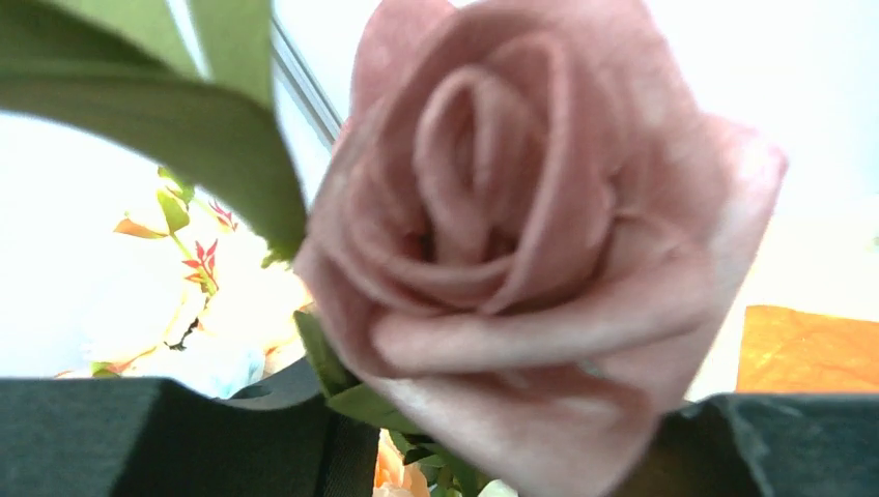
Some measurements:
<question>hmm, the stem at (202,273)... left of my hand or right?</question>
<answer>Left</answer>
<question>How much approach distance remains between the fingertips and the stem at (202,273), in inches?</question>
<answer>2.7 in</answer>
